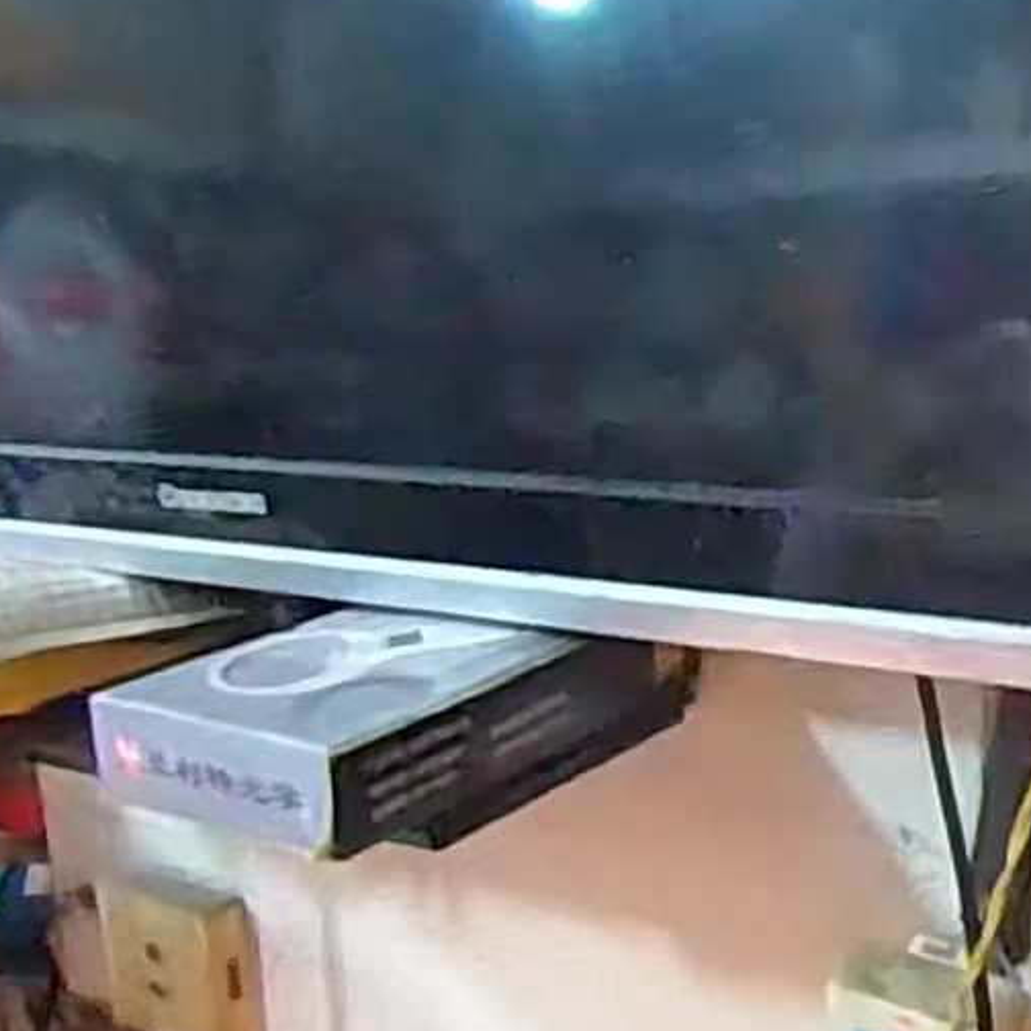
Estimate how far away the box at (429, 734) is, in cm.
50.4
